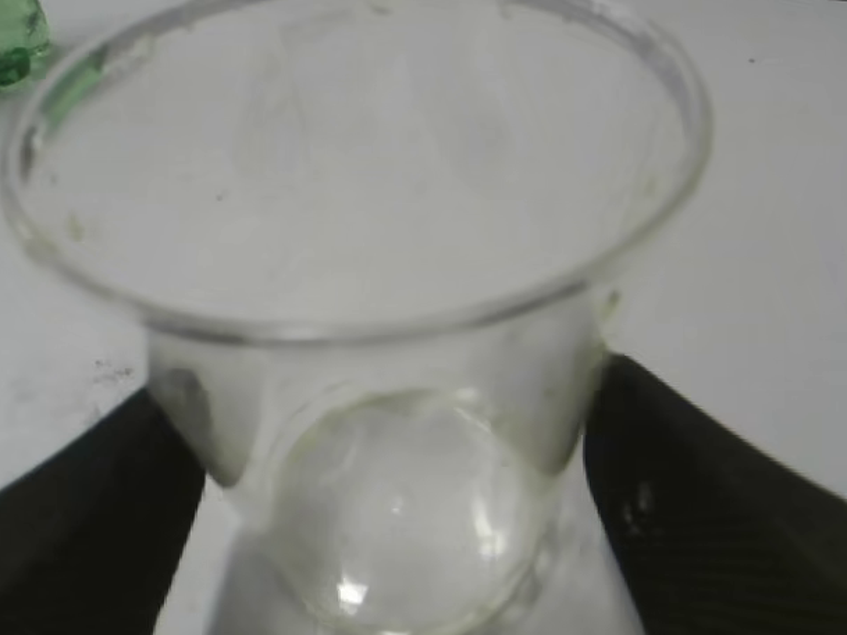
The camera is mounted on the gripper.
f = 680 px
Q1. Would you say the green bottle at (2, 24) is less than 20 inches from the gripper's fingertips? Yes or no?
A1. yes

